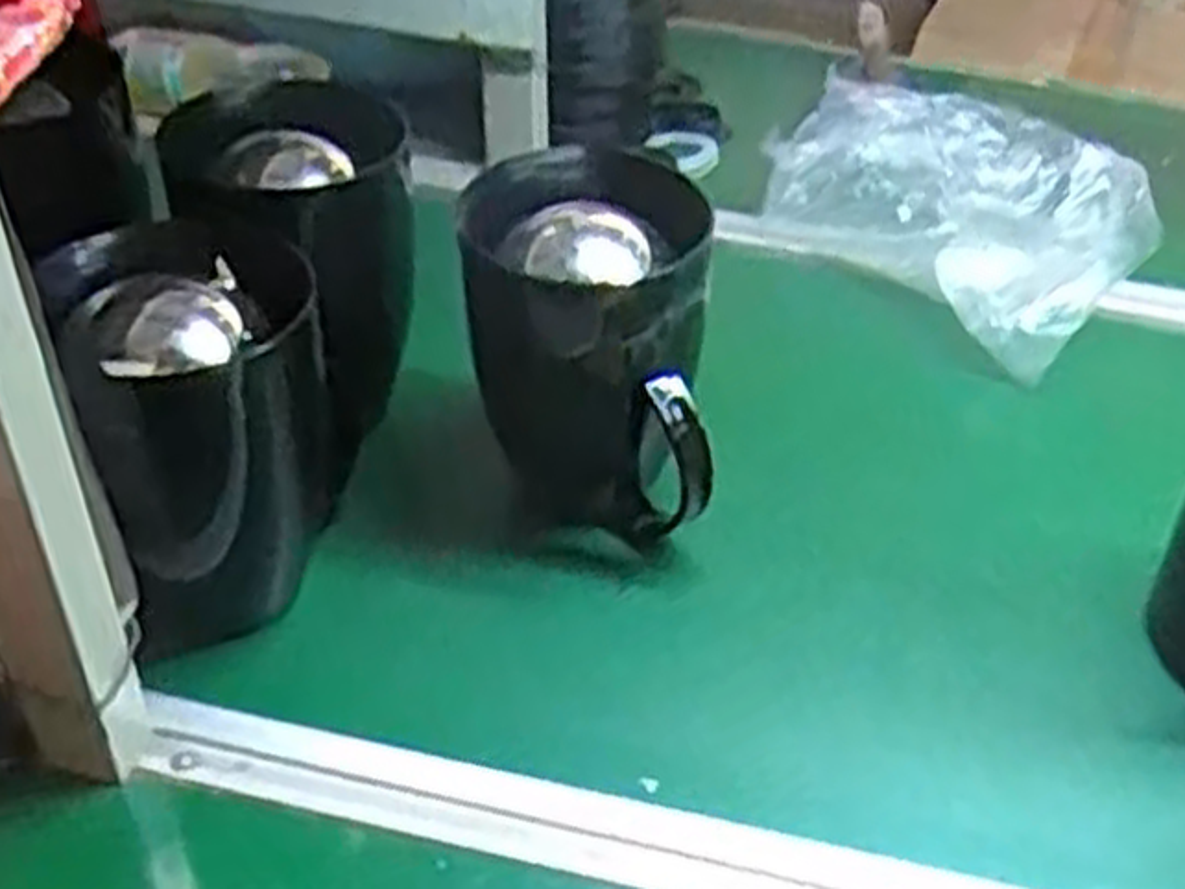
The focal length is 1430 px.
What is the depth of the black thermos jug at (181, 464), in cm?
70.2
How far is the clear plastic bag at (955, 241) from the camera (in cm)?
101.2
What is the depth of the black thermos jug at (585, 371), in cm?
78.0
